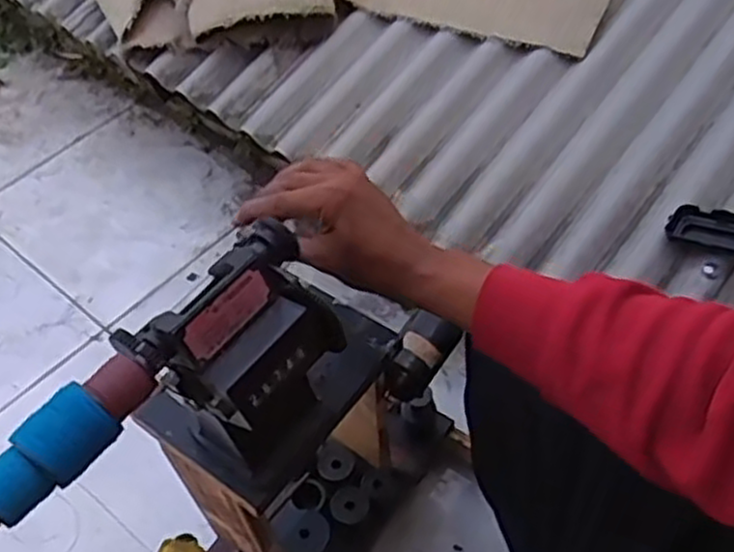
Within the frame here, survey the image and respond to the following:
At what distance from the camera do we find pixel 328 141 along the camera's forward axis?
1167 mm

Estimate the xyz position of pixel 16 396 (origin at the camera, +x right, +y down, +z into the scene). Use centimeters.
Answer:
(-51.2, 17.8, 110.9)

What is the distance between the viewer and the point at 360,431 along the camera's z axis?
2.879 ft

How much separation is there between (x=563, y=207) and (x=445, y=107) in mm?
257

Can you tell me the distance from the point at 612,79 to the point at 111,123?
37.08 inches

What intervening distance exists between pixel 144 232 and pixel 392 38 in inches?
20.67

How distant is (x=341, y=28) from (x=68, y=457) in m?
0.958

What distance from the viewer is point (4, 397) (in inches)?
43.69

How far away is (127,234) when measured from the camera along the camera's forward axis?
1.299 meters

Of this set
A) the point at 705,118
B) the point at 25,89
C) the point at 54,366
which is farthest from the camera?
the point at 25,89

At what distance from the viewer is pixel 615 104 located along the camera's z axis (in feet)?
3.521

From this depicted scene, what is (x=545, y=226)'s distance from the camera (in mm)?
1012

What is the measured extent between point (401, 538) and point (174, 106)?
0.959m

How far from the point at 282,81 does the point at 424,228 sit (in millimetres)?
400

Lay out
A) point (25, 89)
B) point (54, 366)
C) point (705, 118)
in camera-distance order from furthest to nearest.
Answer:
point (25, 89)
point (54, 366)
point (705, 118)

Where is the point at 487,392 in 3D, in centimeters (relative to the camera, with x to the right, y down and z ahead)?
(12.8, 12.3, 79.3)

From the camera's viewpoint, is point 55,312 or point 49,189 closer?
point 55,312

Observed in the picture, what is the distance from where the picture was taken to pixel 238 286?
0.497 metres

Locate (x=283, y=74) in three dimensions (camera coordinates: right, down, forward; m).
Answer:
(-0.137, -0.330, 1.271)

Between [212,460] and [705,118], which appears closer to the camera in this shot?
[212,460]

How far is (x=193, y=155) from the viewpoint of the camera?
56.12 inches

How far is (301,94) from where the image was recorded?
123.4 centimetres

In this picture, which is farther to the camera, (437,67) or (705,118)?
(437,67)
